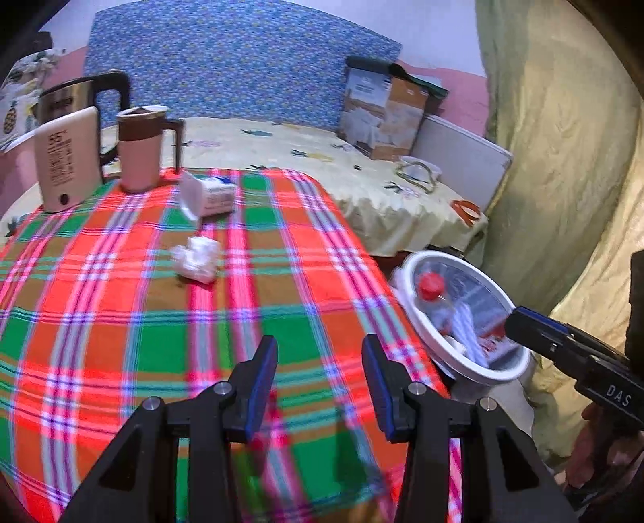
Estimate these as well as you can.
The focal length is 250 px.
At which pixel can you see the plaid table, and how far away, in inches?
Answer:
<121, 342>, 5.8 in
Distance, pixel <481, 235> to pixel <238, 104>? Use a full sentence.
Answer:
The direct distance between pixel <481, 235> and pixel <238, 104> works out to 57.3 in.
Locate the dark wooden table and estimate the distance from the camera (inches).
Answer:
I can't see the dark wooden table here.
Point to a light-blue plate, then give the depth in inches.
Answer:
I can't find the light-blue plate in this picture.
